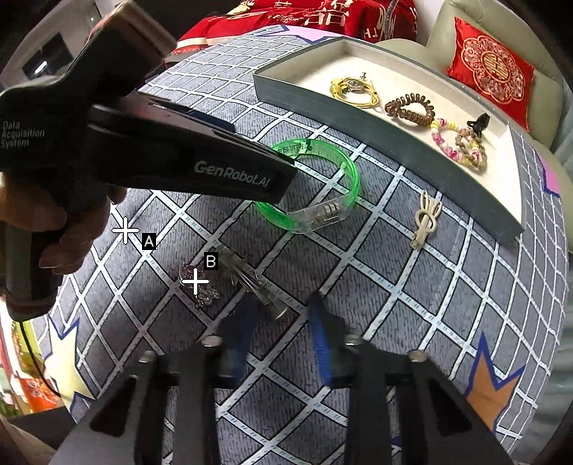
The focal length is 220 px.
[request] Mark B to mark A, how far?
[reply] 9.5 centimeters.
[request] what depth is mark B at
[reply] 13.0 centimeters.
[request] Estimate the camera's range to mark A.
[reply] 15.9 centimeters.
